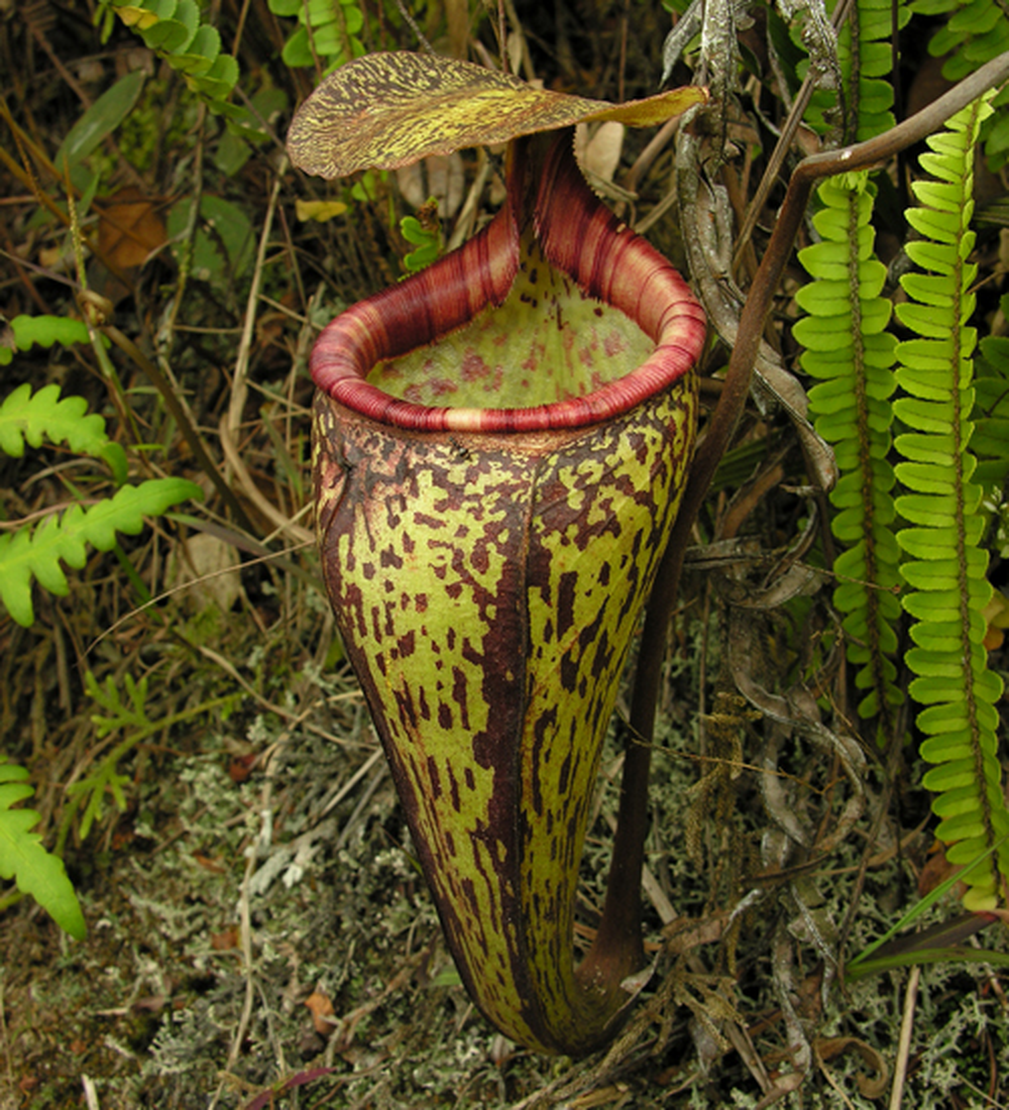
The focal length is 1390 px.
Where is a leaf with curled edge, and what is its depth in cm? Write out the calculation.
Pixel: (440, 114)
Edges: (291, 126), (707, 97)
Span in pixels = sqrt((707 - 291)^2 + (126 - 97)^2) = 417 px
Physical span ≈ 8.0 cm
Depth = focal length * physical span / span in pixels = 1390 * 8.0 / 417 = 26.7 cm
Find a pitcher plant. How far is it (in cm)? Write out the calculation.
Pixel: (499, 515)
Edges: (483, 71), (531, 1048)
Span in pixels = sqrt((531 - 483)^2 + (1048 - 71)^2) = 978 px
Physical span ≈ 19.1 cm
Depth = focal length * physical span / span in pixels = 1390 * 19.1 / 978 = 27.1 cm
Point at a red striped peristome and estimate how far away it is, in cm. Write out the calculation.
Pixel: (493, 279)
Edges: (311, 368), (670, 263)
Span in pixels = sqrt((670 - 311)^2 + (368 - 263)^2) = 374 px
Physical span ≈ 7.9 cm
Depth = focal length * physical span / span in pixels = 1390 * 7.9 / 374 = 29.4 cm
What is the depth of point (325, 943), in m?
0.403
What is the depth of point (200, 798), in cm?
44.1
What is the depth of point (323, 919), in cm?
40.3
